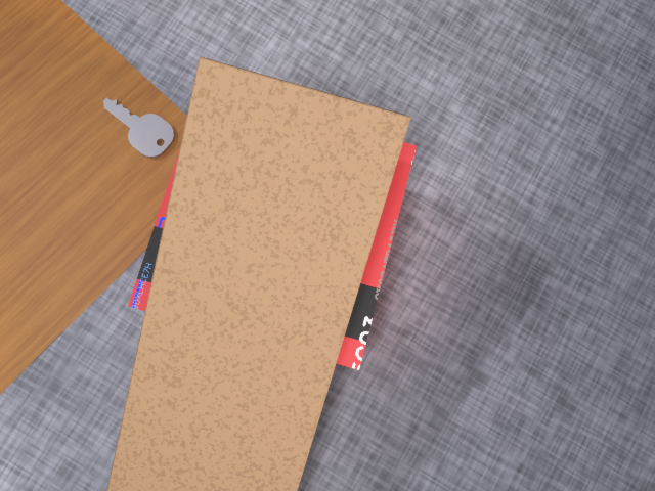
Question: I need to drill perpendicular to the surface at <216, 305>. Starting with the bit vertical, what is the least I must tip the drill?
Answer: About 24°.

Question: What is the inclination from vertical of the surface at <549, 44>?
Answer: About 90°.

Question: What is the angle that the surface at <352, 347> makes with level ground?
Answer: About 0°.

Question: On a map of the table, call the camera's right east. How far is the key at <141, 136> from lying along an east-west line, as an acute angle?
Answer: About 38°.

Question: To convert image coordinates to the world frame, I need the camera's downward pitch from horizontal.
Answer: About 80°.

